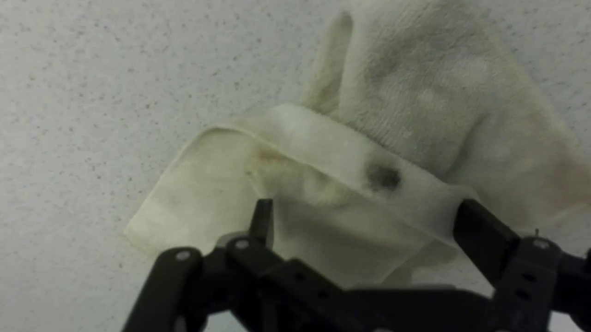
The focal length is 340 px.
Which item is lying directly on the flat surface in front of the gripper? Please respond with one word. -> Cloth
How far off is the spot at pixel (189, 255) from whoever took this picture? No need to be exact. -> 11 cm
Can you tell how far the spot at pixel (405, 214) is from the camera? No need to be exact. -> 17 cm
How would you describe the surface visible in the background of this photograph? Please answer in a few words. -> Light grey, speckled surface
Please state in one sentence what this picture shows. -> The picture shows a crumpled, off-white cloth with dark stains lying on a speckled light surface, with the black fingers of a gripper visible at the bottom edge.
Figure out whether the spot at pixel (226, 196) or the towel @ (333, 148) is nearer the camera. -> The towel @ (333, 148)
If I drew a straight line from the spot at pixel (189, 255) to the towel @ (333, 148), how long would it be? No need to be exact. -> 9 cm
